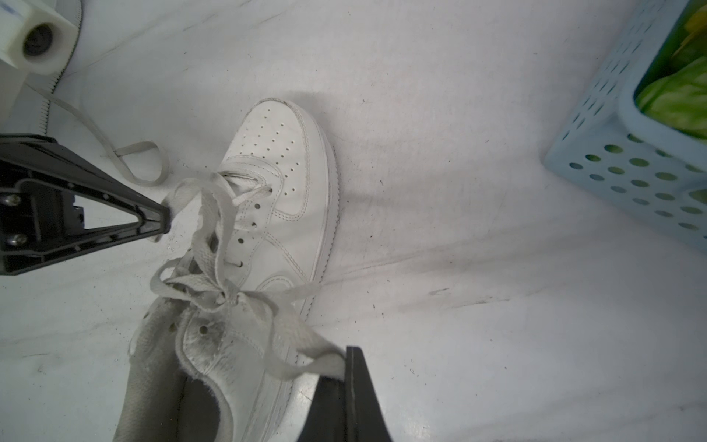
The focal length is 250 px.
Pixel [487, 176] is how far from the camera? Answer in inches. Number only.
8.3
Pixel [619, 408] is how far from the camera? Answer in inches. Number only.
6.8
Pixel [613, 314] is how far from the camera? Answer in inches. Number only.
7.1
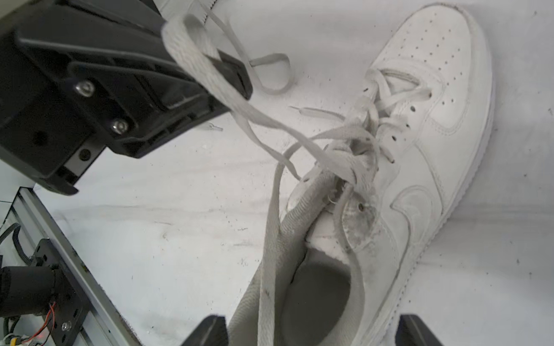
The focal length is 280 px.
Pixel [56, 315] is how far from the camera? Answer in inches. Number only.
17.9
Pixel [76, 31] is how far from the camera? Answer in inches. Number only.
4.3
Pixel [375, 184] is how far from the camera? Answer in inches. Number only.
5.9
